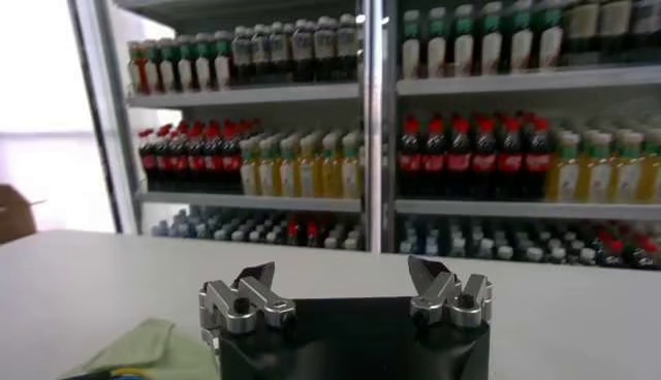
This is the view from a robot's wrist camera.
The spot at (300, 116) is how far from the camera in metres? Answer: approximately 1.39 metres
The spot at (9, 203) is how far from the camera in metres? Answer: approximately 2.31 metres
The spot at (134, 279) is how far from the camera in metres? Answer: approximately 0.53 metres
